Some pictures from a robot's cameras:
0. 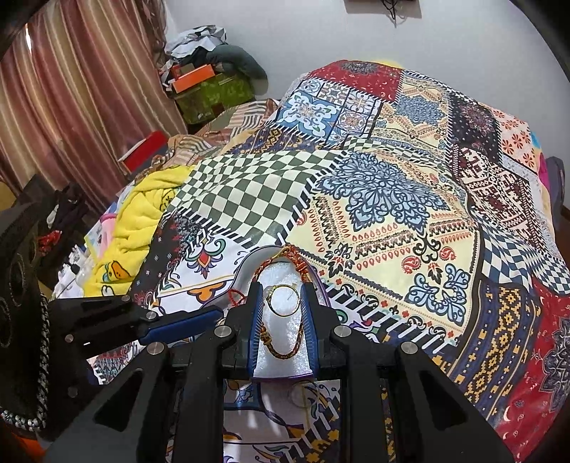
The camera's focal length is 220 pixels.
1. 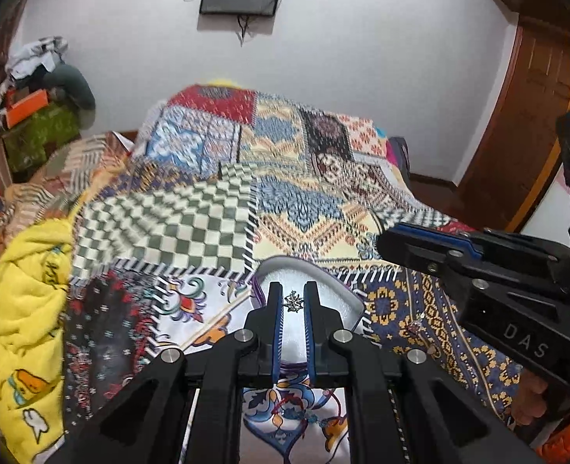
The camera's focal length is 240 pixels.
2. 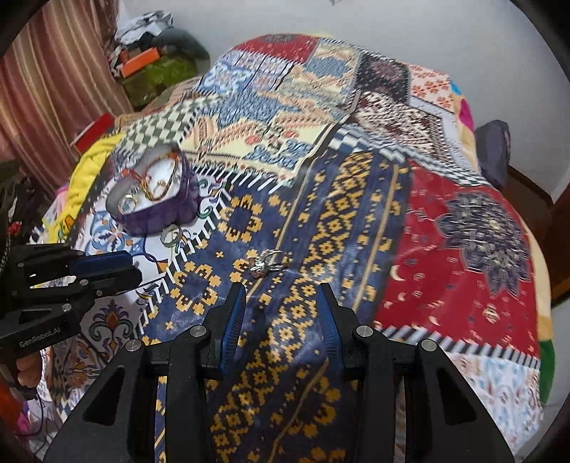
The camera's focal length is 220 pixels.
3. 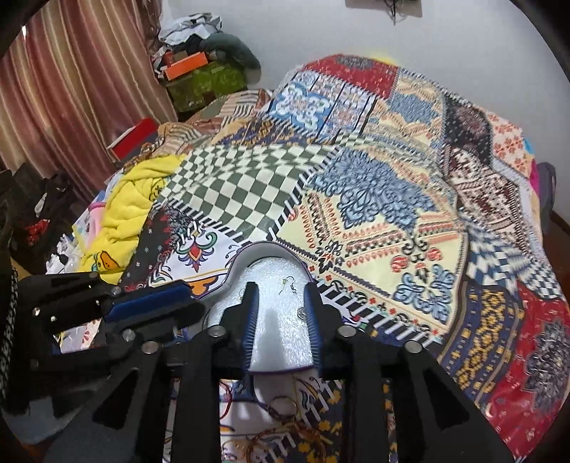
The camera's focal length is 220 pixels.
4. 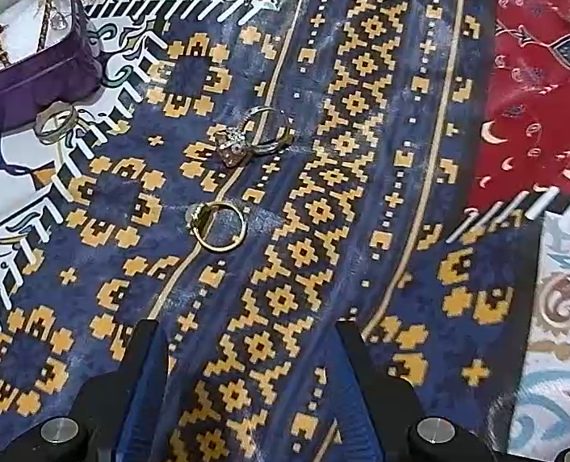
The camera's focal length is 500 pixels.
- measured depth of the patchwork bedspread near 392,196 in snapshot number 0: 0.176 meters
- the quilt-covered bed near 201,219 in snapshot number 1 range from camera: 0.240 meters
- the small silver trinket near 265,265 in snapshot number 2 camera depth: 0.167 meters
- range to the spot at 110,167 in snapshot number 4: 0.191 meters
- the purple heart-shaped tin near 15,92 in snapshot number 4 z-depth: 0.194 meters
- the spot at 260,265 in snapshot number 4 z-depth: 0.170 meters
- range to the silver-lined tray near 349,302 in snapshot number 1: 0.201 meters
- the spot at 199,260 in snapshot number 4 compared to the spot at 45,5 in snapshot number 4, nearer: the spot at 199,260 in snapshot number 4
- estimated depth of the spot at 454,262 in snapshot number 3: 0.146 meters
